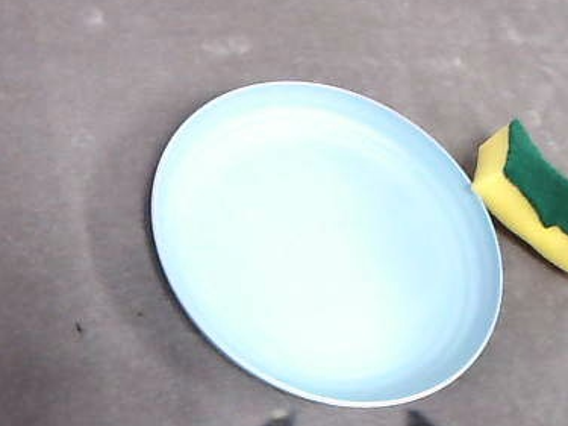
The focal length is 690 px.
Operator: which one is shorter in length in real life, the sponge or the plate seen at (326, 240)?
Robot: sponge
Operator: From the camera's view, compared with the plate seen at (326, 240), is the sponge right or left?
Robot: right
